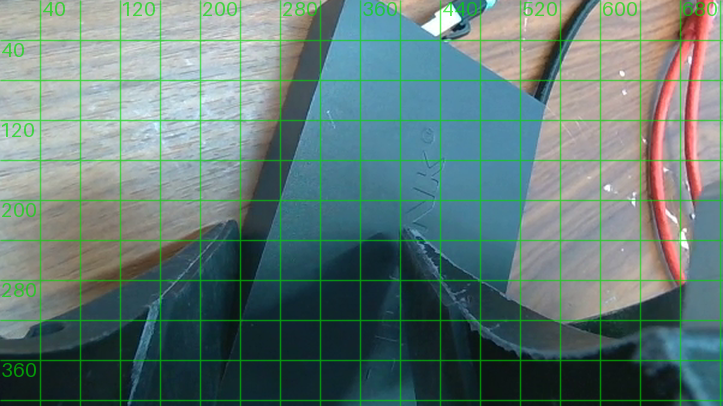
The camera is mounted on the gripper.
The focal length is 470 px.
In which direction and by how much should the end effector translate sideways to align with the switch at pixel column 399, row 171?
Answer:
2.6 centimeters right
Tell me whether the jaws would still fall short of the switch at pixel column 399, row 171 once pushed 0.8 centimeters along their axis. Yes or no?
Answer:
yes
